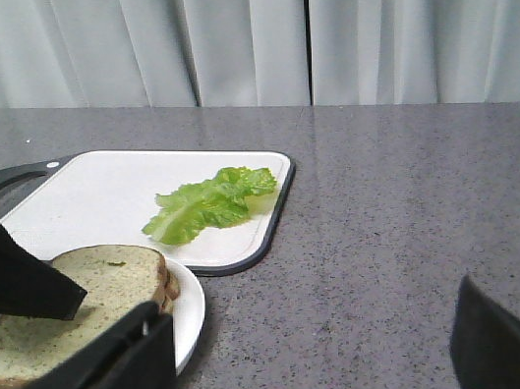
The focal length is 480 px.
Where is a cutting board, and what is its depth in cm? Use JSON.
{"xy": [97, 198], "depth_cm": 56.6}
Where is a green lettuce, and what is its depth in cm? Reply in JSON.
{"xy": [215, 203], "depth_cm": 50.8}
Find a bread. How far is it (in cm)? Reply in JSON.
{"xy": [121, 277], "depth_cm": 38.5}
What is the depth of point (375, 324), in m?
0.378
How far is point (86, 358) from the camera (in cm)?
8.7
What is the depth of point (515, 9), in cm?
67.7
